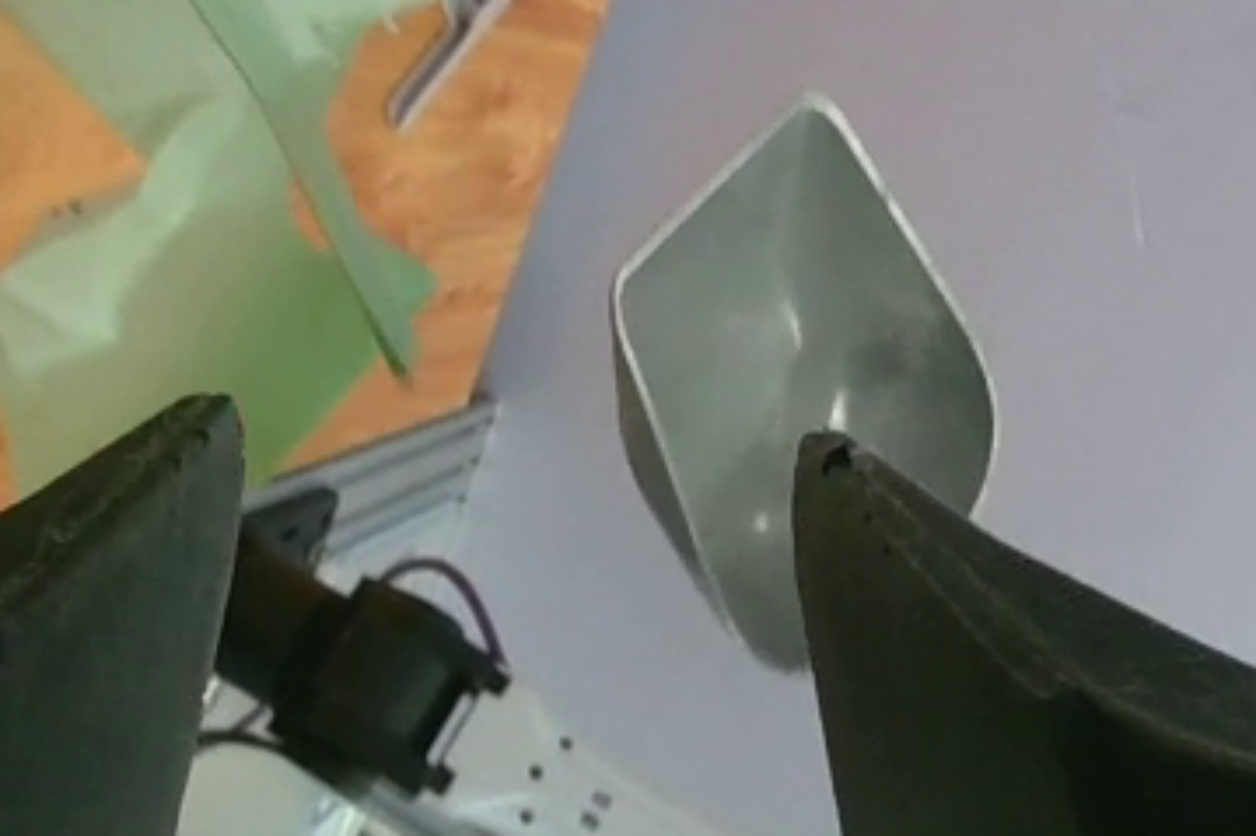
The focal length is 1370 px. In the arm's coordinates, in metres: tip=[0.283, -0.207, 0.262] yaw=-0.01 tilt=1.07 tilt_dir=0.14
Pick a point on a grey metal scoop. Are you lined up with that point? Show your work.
Grey metal scoop: at (781, 316)
Spot straight below the gripper: left of the picture
Error right in the picture ≈ 0.123 m
Error up in the picture ≈ -0.084 m
Picture right, in the arm's axes = (cos(yaw), sin(yaw)) = (cos(-0.01), sin(-0.01)) = (1.000, -0.010)
Picture up, in the arm's axes = (-sin(yaw), cos(yaw)) = (0.010, 1.000)
Move = error right * picture right + error up * picture up = 0.123 * (1.000, -0.010) + (-0.084) * (0.010, 1.000) = (0.122, -0.085) m
Goal = tip + move = (0.283, -0.207) + (0.122, -0.085) = (0.405, -0.292) m
Distance to move = sqrt(0.122^2 + (-0.085)^2) = 0.149 m
Lined up (within 0.02 m)? 0.149 >= 0.02, so no
